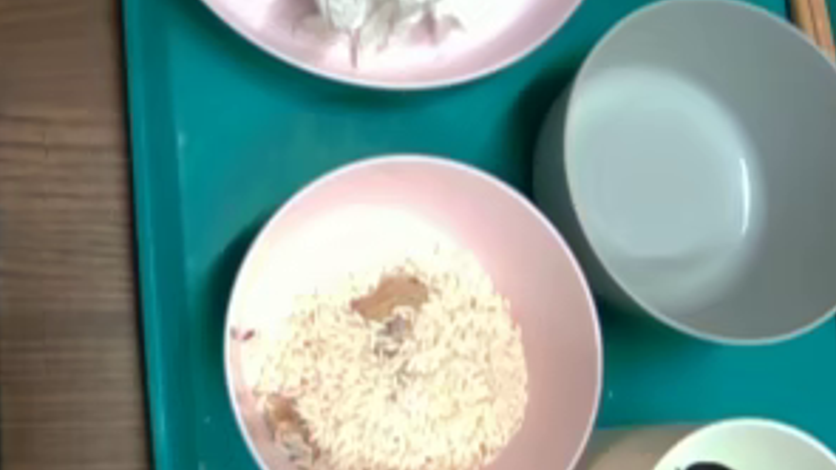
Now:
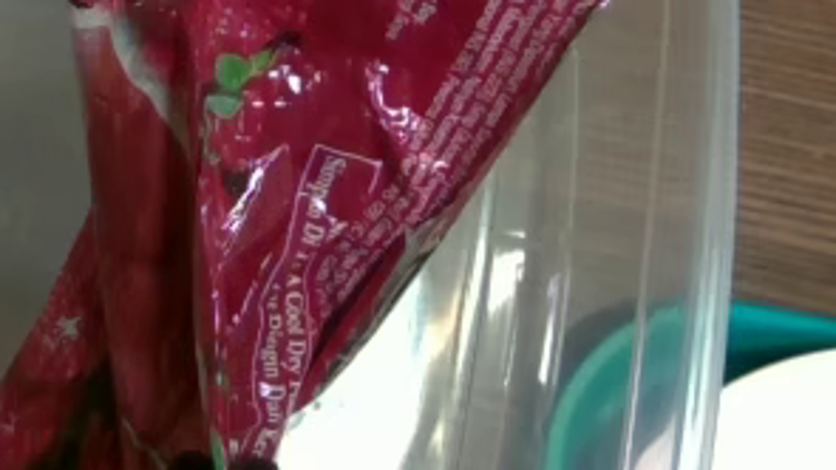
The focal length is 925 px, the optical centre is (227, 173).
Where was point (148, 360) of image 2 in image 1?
moved
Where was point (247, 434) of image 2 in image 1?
moved
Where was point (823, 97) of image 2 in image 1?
out of view
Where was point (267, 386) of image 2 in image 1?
moved
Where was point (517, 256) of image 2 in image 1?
out of view
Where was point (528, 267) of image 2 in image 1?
out of view
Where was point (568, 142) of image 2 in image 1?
out of view
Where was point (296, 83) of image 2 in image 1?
out of view
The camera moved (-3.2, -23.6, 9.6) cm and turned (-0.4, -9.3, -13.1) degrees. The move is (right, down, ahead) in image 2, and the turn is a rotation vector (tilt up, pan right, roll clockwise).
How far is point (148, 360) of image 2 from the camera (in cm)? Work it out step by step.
In image 1: it moved, so can't triangulate
Depth ≈ 9.4 cm
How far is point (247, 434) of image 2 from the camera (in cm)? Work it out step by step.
In image 1: it moved, so can't triangulate
Depth ≈ 8.5 cm
